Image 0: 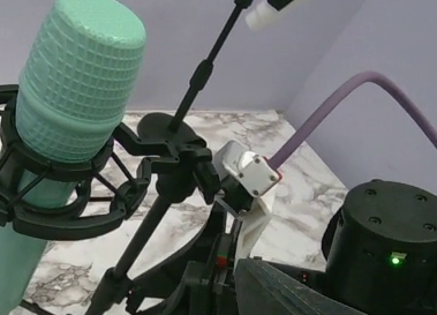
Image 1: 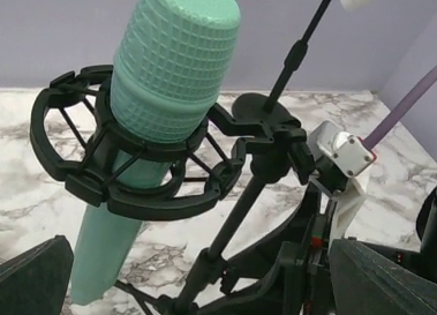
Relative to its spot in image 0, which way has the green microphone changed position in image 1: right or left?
Right.
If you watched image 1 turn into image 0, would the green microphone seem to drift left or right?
Left.
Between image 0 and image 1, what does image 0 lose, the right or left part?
Left.
